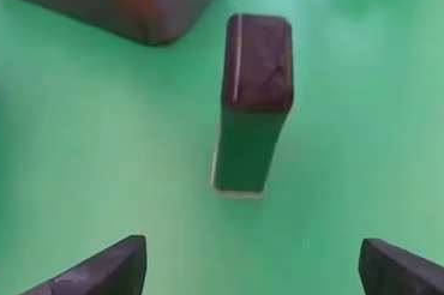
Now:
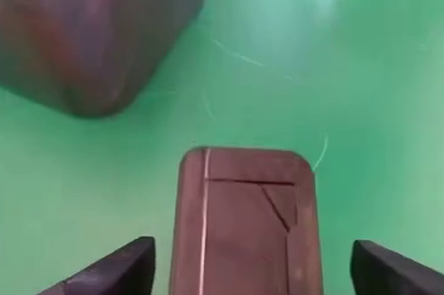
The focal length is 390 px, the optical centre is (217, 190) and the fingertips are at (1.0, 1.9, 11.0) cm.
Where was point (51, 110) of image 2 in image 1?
[127, 41]
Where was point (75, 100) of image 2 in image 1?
[145, 28]
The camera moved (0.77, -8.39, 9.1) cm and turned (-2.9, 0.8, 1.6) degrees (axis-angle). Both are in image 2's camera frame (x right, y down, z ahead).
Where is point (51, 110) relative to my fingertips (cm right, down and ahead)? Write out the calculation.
In image 1: (127, 41)
Lens distortion: small
Without the rotation = (127, 41) rotated by (2.9, -0.8, -1.6) degrees = (115, 20)
Shift in y = 20 - 110 = -90 px
Pixels from centre = 20 - 190 = -170 px
Depth = (focal length × move down - pixels from centre × move ahead) / shift = (390 × (-8.39) - (-170) × 9.1) / (-90) = (-3272.1 - (-1547)) / (-90) = -1725.1 / (-90) = 19.2 cm
Right of the camera = (x - centre x) × depth / focal length = (51 - 217) × 19.2 / 390 = -8.2 cm
Down from the camera = (y - centre y) × depth / focal length = (110 - 190) × 19.2 / 390 = -3.9 cm
From the fingertips = (right, down, depth) - fingertips = (-8.2, -3.9, 19.2) - (1.0, 1.9, 11.0) = (-9.2, -5.8, 8.2) cm
Between the fingers? no
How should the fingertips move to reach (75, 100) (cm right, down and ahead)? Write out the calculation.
In image 1: (145, 28)
Lens distortion: small
Without the rotation = (145, 28) rotated by (2.9, -0.8, -1.6) degrees = (133, 6)
Shift in y = 6 - 100 = -94 px
Pixels from centre = 6 - 190 = -184 px
Depth = (focal length × move down - pixels from centre × move ahead) / shift = (390 × (-8.39) - (-184) × 9.1) / (-94) = (-3272.1 - (-1674.4)) / (-94) = -1597.7 / (-94) = 17.0 cm
Right of the camera = (x - centre x) × depth / focal length = (75 - 217) × 17.0 / 390 = -6.2 cm
Down from the camera = (y - centre y) × depth / focal length = (100 - 190) × 17.0 / 390 = -3.9 cm
From the fingertips = (right, down, depth) - fingertips = (-6.2, -3.9, 17.0) - (1.0, 1.9, 11.0) = (-7.2, -5.8, 6.0) cm
Between the fingers? no
